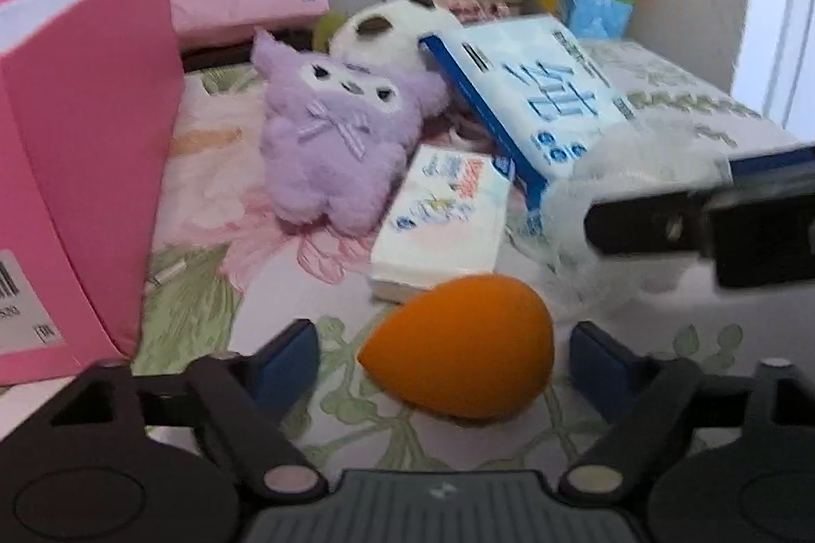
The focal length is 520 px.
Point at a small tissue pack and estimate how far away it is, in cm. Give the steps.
Position in the image: (446, 216)
Edge pixels: (386, 216), (500, 241)
Apparent size = sqrt((500 - 386)^2 + (241 - 216)^2) = 117 px
True size ≈ 4.1 cm
Depth = focal length * true size / apparent size = 520 * 4.1 / 117 = 18.2 cm
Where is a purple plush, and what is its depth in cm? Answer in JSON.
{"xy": [342, 129], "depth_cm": 21.1}
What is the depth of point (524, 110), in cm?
22.8
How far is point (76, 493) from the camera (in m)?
0.047
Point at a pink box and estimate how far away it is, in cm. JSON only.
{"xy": [26, 117], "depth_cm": 9.7}
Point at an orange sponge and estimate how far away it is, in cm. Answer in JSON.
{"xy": [469, 348], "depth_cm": 12.7}
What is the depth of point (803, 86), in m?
0.681
